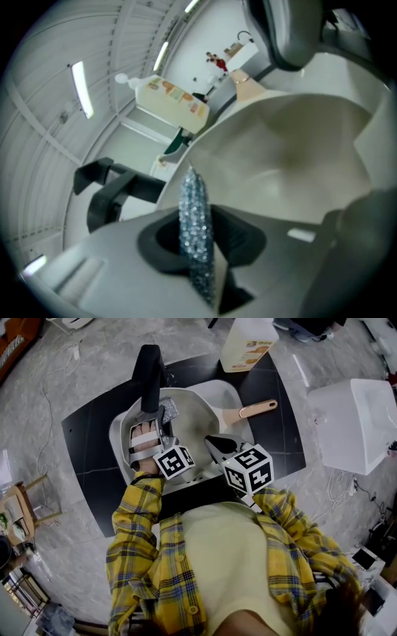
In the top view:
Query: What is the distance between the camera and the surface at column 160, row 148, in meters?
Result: Around 3.035 meters
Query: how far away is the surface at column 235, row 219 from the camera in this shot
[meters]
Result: Around 0.066 meters
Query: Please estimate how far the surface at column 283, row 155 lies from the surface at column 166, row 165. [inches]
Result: Around 47.9 inches
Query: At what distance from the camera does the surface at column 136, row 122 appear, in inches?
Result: Around 108.0 inches
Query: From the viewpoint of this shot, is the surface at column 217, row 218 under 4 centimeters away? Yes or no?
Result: No
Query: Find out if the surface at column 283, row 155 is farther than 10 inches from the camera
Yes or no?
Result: No
